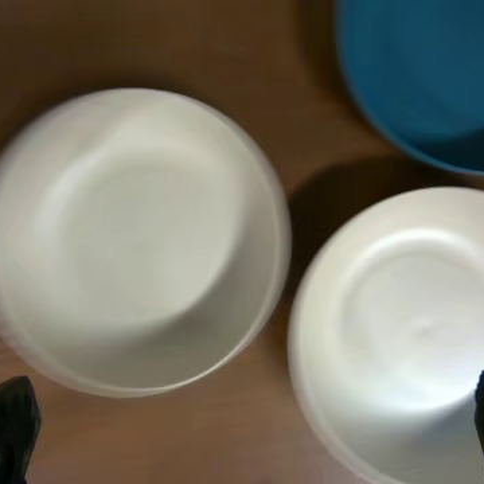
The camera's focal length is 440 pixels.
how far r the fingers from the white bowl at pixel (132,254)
Straight-line range from the fingertips to the white bowl at pixel (132,254): 25 centimetres.

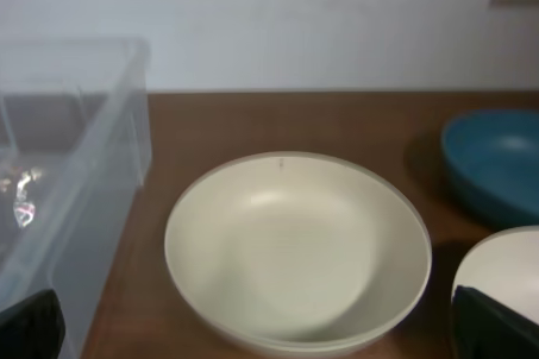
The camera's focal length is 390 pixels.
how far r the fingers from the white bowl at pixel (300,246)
Straight-line range from the fingertips to the white bowl at pixel (300,246): 26 centimetres.

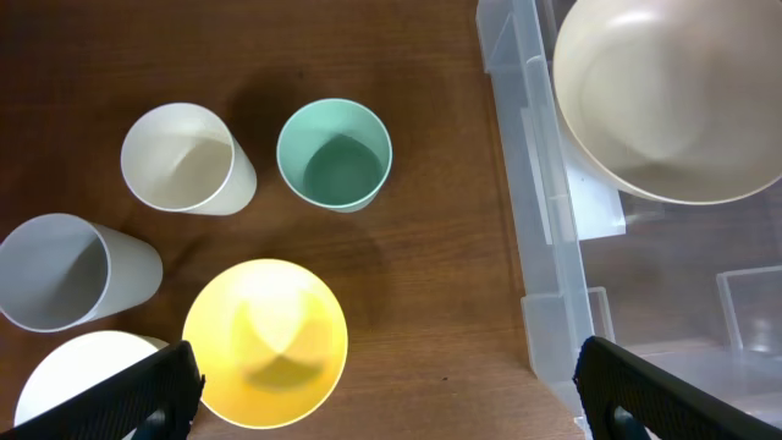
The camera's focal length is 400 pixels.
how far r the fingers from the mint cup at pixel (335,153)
Straight-line range from the fingertips to the mint cup at pixel (335,153): 28 centimetres.

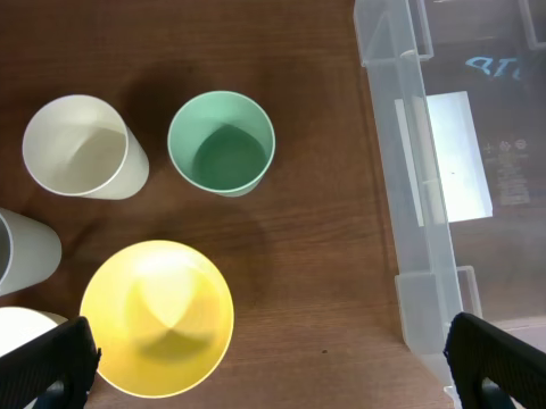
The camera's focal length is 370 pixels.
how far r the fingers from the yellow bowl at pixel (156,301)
Straight-line range from the fingertips to the yellow bowl: 26 centimetres.

